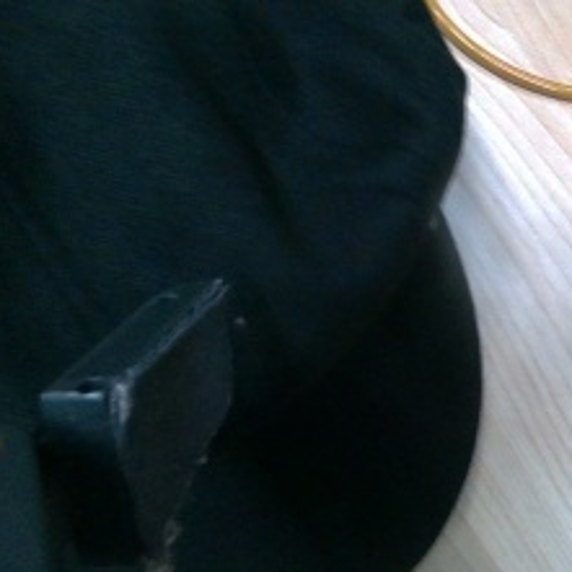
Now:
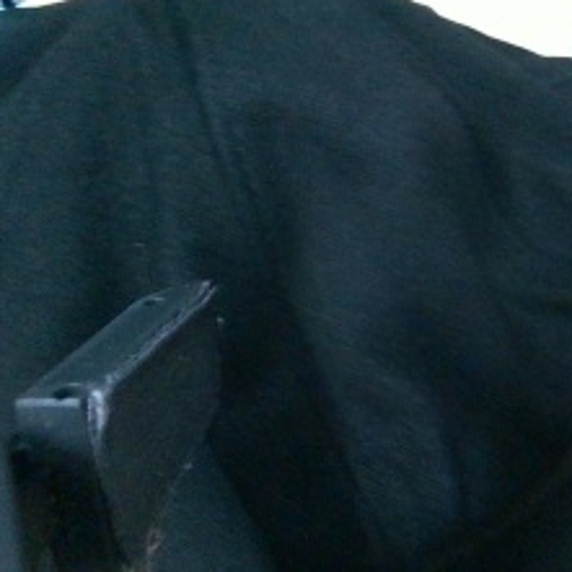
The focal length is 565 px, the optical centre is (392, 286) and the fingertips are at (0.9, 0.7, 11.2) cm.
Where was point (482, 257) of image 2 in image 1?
[257, 149]
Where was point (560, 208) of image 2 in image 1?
[348, 97]
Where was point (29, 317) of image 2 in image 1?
out of view
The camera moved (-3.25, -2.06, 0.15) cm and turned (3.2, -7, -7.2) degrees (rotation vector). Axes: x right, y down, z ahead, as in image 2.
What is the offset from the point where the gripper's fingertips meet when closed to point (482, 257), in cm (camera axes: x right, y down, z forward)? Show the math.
Match in image 1: (257, 149)
Lens distortion: small
Corrected for the turn = (257, 149) rotated by (-3.2, 7, 7.2) degrees = (345, 173)
Parallax in x = 345 − 482 = -137 px
Pixels from centre = 345 − 392 = -47 px
Depth = (focal length × move right − pixels from centre × move ahead) / parallax = (565 × (-3.25) − (-47) × 0.15) / (-137) = (-1836.25 − (-7.05)) / (-137) = -1829.2 / (-137) = 13.4 cm
Right of the camera = (x − centre x) × depth / focal length = (482 − 392) × 13.4 / 565 = 2.1 cm
Down from the camera = (y − centre y) × depth / focal length = (257 − 286) × 13.4 / 565 = -0.7 cm
From the fingertips = (right, down, depth) − fingertips = (2.1, -0.7, 13.4) − (0.9, 0.7, 11.2) = (1.2, -1.4, 2.2) cm
Would closing now pinch that exact spot? no
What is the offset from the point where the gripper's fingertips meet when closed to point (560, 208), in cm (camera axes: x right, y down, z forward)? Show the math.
Match in image 1: (348, 97)
Lens distortion: small
Corrected for the turn = (348, 97) rotated by (-3.2, 7, 7.2) degrees = (439, 132)
Parallax in x = 439 − 560 = -121 px
Pixels from centre = 439 − 392 = 47 px
Depth = (focal length × move right − pixels from centre × move ahead) / parallax = (565 × (-3.25) − 47 × 0.15) / (-121) = (-1836.25 − 7.05) / (-121) = -1843.3 / (-121) = 15.2 cm
Right of the camera = (x − centre x) × depth / focal length = (560 − 392) × 15.2 / 565 = 4.5 cm
Down from the camera = (y − centre y) × depth / focal length = (208 − 286) × 15.2 / 565 = -2.1 cm
From the fingertips = (right, down, depth) − fingertips = (4.5, -2.1, 15.2) − (0.9, 0.7, 11.2) = (3.6, -2.8, 4.0) cm
Would closing now pinch that exact spot? no
